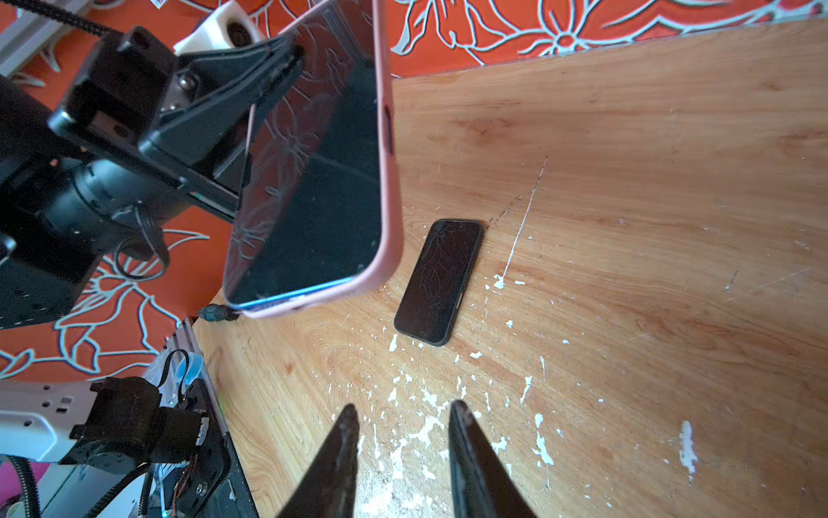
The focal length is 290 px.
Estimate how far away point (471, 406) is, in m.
0.271
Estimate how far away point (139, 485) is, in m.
0.458
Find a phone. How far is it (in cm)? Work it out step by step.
Position in the image: (429, 304)
Edges: (418, 339), (458, 219)
Span in the image = √((458 − 418)² + (339 − 219)²) = 126 px
Physical span ≈ 15.1 cm
Distance = focal length × physical span ÷ span in the image = 290 × 15.1 ÷ 126 = 34.8 cm
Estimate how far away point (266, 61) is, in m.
0.158
